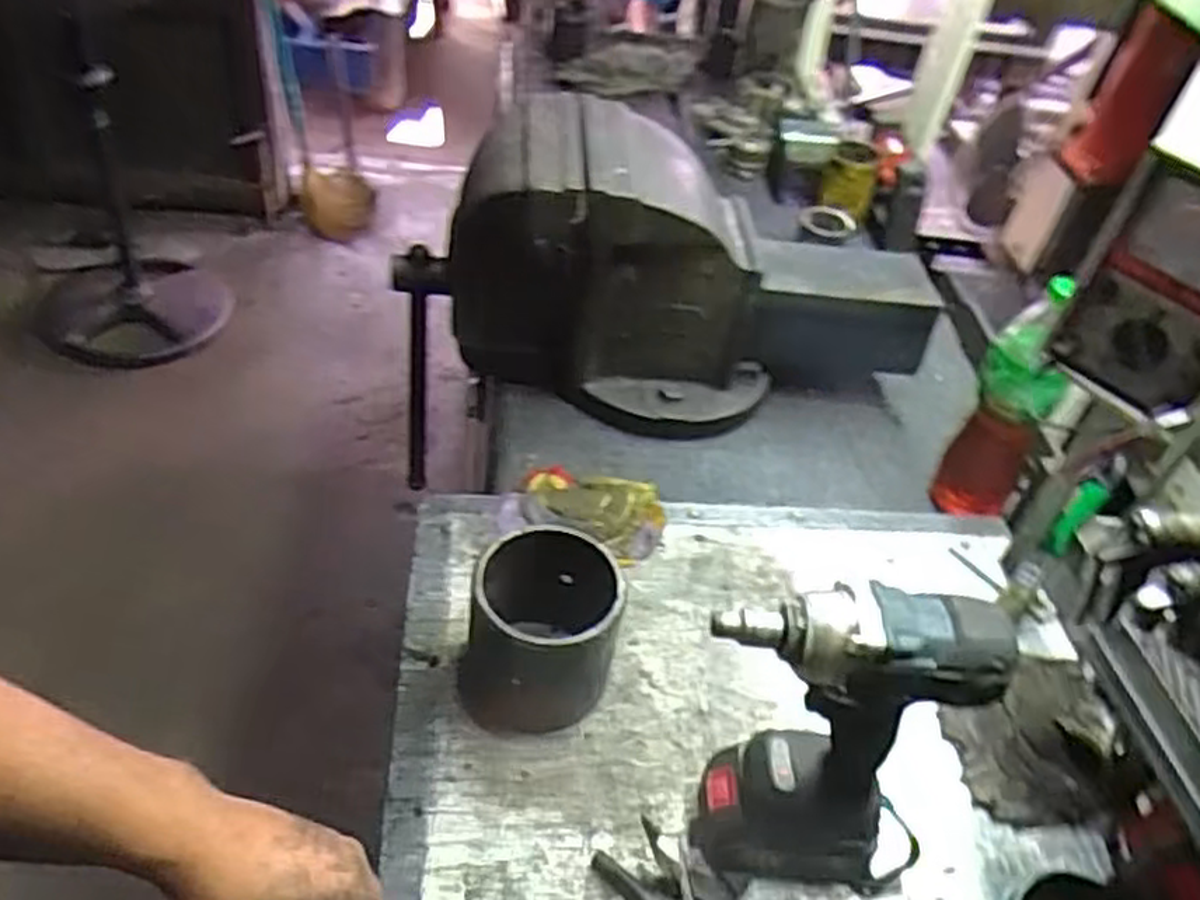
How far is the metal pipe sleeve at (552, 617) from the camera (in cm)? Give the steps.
Endpoints: (541, 524), (541, 734)
Real span ≈ 15.9 cm
Apparent span = 734 − 524 = 210 px
Focal length ≈ 950 px
Depth = focal length × real span / apparent span = 950 × 15.9 / 210 = 71.9 cm
